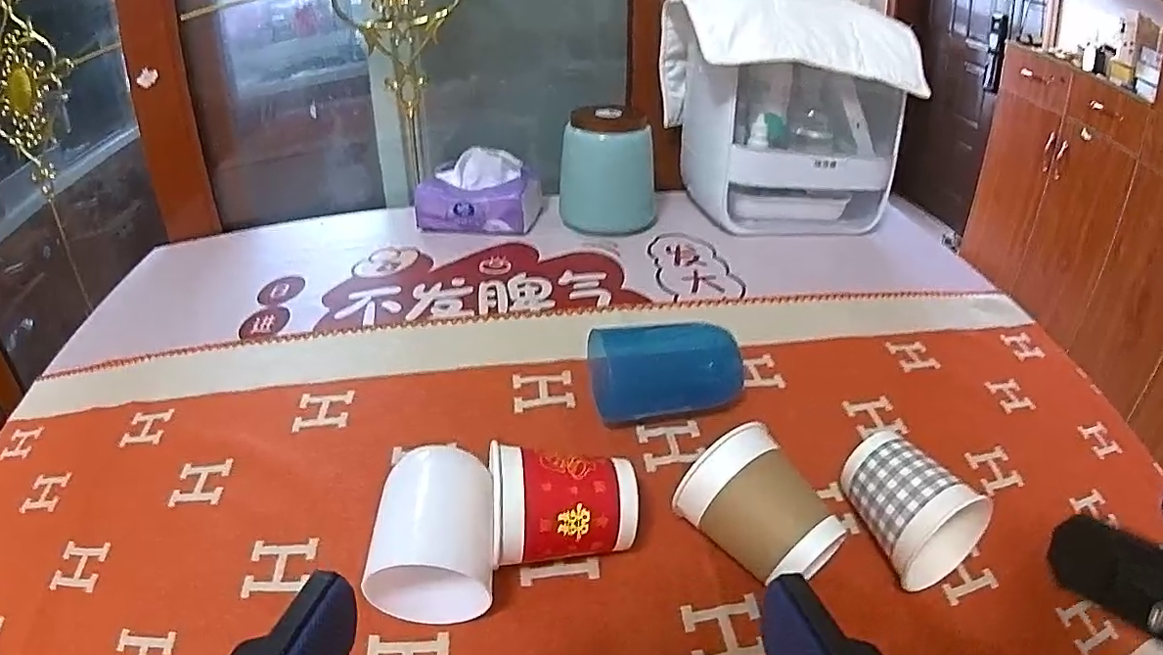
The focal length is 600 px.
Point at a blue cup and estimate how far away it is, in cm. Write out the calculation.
Location: (665, 370)
Edges: (660, 323), (672, 418)
Span in the image = sqrt((672 - 660)^2 + (418 - 323)^2) = 96 px
True span ≈ 6.8 cm
Depth = focal length * true span / span in the image = 600 * 6.8 / 96 = 42.5 cm
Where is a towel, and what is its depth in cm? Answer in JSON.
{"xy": [791, 30], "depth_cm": 50.9}
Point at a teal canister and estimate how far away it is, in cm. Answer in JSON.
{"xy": [606, 171], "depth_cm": 62.7}
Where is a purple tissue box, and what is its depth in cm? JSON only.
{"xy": [482, 202], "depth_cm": 65.8}
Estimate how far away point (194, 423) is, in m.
0.44
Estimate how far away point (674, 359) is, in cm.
40.8
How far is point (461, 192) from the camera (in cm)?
66.4
